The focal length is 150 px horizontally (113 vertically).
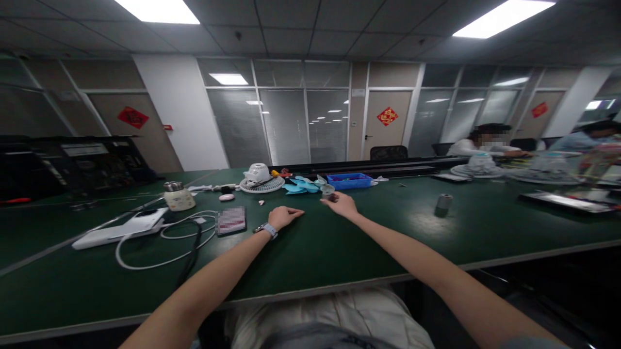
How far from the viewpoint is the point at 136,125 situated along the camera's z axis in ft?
7.936

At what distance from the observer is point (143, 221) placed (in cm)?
42.2

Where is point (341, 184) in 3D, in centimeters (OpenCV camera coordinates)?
(14.0, 4.7, 72.3)

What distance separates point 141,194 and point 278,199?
2.330 feet

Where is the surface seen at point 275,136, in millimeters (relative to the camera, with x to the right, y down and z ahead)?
(-804, -1173, 3372)

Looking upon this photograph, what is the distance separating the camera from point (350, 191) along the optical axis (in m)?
0.737

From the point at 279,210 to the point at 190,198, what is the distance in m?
0.385

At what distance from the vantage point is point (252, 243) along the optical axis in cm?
30.4

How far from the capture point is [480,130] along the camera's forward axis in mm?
1613

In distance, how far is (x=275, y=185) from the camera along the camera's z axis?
0.739 meters

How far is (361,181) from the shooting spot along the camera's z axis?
73.2cm

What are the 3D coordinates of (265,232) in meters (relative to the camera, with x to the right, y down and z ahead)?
(-0.107, 0.173, 0.353)

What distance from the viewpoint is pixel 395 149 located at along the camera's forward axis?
1676mm

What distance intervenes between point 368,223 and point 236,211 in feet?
1.447

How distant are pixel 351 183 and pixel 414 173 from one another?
0.455 meters

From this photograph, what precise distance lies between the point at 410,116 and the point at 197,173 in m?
3.972

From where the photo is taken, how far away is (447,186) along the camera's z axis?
29.89 inches
